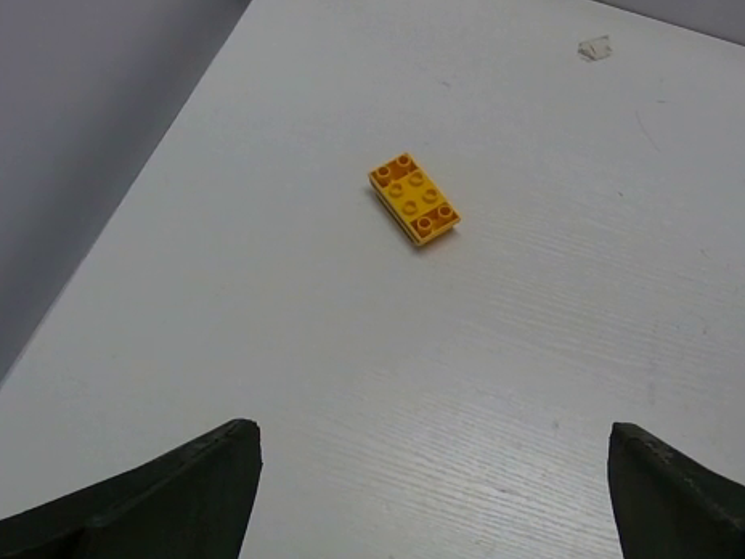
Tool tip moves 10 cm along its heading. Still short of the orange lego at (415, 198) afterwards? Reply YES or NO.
YES

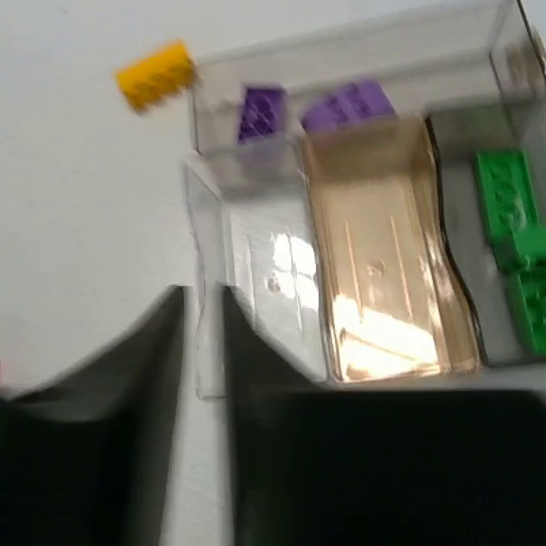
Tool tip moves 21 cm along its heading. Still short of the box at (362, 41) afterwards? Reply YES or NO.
YES

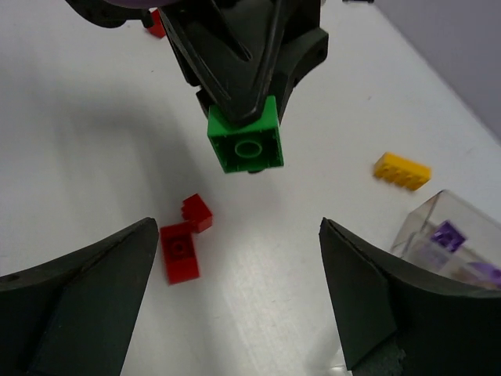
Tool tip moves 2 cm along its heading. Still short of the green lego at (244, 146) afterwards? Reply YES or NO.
YES

